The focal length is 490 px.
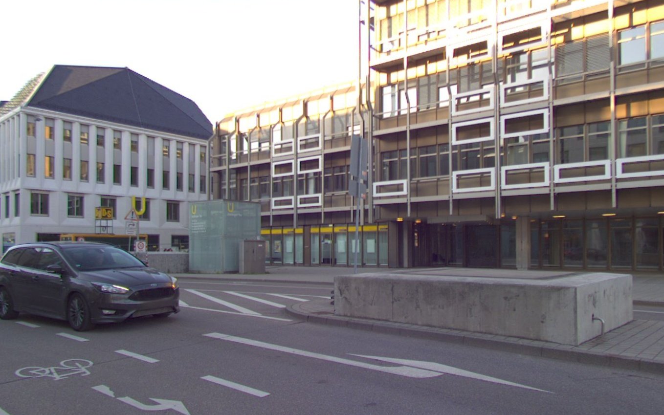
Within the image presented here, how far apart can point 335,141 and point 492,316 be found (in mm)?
29396

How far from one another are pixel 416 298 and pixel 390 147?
75.2ft

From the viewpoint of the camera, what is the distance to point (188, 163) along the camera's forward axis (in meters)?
52.4

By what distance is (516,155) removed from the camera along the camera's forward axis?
27007 mm

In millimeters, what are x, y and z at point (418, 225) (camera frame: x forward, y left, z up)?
(34428, -6050, -1204)

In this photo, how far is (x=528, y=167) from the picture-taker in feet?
78.3

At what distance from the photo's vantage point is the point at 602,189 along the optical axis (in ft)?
71.8

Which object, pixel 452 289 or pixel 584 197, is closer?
pixel 452 289

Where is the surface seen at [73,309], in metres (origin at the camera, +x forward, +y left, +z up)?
(7.79, 4.22, -1.62)

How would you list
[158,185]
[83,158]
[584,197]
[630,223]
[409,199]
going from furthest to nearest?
[158,185], [83,158], [630,223], [409,199], [584,197]

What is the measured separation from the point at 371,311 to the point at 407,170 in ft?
83.0

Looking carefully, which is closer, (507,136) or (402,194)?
(507,136)

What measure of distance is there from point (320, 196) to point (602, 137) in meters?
17.4

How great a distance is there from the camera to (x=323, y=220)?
3434 centimetres

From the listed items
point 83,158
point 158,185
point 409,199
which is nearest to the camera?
point 409,199

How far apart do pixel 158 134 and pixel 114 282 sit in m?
44.9

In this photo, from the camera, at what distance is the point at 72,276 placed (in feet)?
26.7

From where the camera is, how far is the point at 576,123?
77.8ft

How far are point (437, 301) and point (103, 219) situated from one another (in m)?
38.0

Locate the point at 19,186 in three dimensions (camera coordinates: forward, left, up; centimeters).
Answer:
(3998, 2585, 167)

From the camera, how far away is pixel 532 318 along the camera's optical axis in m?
6.22

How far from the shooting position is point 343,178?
40.4m
